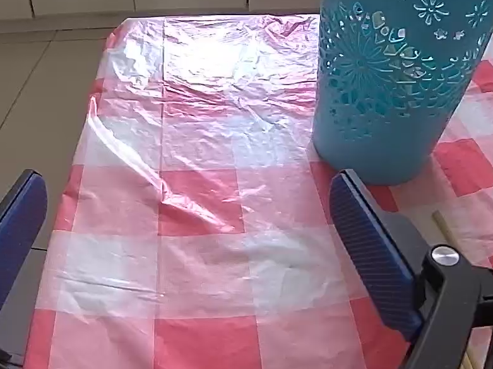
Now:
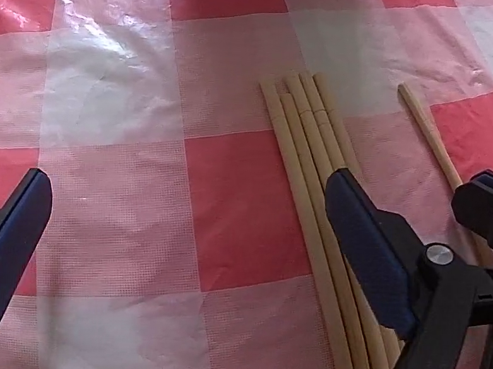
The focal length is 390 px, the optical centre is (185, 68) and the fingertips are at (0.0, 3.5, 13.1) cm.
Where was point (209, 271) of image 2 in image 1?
out of view
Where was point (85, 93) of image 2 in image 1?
[281, 277]
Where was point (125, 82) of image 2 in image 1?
[307, 268]
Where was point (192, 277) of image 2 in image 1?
out of view
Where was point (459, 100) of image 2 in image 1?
out of view
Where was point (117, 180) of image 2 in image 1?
[314, 329]
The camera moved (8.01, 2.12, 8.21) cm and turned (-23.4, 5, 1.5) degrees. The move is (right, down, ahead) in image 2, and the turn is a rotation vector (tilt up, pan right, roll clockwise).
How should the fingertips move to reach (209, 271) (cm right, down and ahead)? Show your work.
Same point in image 1: out of view, so can't triangulate
Estimated depth ≈ 11.7 cm
Right of the camera ≈ 0.8 cm
Down from the camera ≈ 6.8 cm
Offset = (right, down, depth) - fingertips = (0.8, 6.8, 11.7) - (0.0, 3.5, 13.1) = (0.8, 3.3, -1.4) cm
Between the fingers? no
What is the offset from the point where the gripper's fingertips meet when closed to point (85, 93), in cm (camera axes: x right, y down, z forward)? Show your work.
Same point in image 1: (281, 277)
Lens distortion: too large to triangulate
Estimated depth ≈ 15.4 cm
Right of the camera ≈ -4.1 cm
Down from the camera ≈ 1.0 cm
Offset = (right, down, depth) - fingertips = (-4.1, 1.0, 15.4) - (0.0, 3.5, 13.1) = (-4.1, -2.5, 2.3) cm
Between the fingers? no
